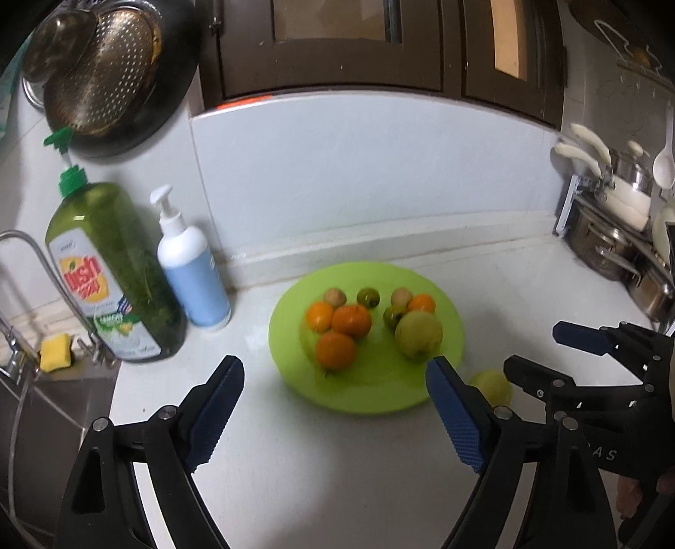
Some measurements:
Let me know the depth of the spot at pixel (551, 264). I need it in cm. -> Roughly 40.1 cm from the viewpoint.
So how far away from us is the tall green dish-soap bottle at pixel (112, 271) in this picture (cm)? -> Roughly 18.6 cm from the viewpoint.
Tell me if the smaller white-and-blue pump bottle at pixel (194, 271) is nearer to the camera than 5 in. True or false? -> False.
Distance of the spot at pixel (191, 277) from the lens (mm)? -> That's 251 mm.
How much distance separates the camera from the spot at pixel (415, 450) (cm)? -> The depth is 18.9 cm.
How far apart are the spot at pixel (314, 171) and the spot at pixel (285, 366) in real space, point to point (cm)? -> Approximately 23.4 cm.
